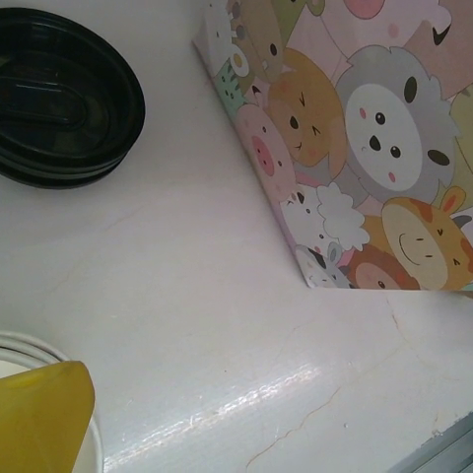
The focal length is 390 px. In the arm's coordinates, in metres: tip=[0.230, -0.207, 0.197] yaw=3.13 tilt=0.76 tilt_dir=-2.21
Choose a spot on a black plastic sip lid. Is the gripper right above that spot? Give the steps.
Black plastic sip lid: pixel (53, 99)
Going straight down, the gripper lands at: (148, 326)
Gap right in the picture ≈ -0.061 m
Gap up in the picture ≈ 0.128 m
Picture right, in the arm's axes = (cos(yaw), sin(yaw)) = (cos(3.13), sin(3.13)) = (-1.000, 0.012)
Picture up, in the arm's axes = (-sin(yaw), cos(yaw)) = (-0.012, -1.000)
Move = gap right × picture right + gap up × picture up = -0.061 × (-1.000, 0.012) + 0.128 × (-0.012, -1.000) = (0.059, -0.129) m
Target = tip + move = (0.230, -0.207) + (0.059, -0.129) = (0.289, -0.336) m
Length of the move = √(0.059² + (-0.129)²) = 0.142 m
Lined up (within 0.02 m)? 0.142 ≥ 0.02, so no
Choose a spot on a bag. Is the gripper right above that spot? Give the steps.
Bag: pixel (414, 132)
Going straight down, the gripper lands at: (148, 326)
Gap right in the picture ≈ 0.074 m
Gap up in the picture ≈ 0.086 m
Picture right, in the arm's axes = (cos(yaw), sin(yaw)) = (cos(3.13), sin(3.13)) = (-1.000, 0.012)
Picture up, in the arm's axes = (-sin(yaw), cos(yaw)) = (-0.012, -1.000)
Move = gap right × picture right + gap up × picture up = 0.074 × (-1.000, 0.012) + 0.086 × (-0.012, -1.000) = (-0.075, -0.085) m
Target = tip + move = (0.230, -0.207) + (-0.075, -0.085) = (0.155, -0.292) m
Length of the move = √((-0.075)² + (-0.085)²) = 0.113 m
Lined up (within 0.02 m)? 0.113 ≥ 0.02, so no
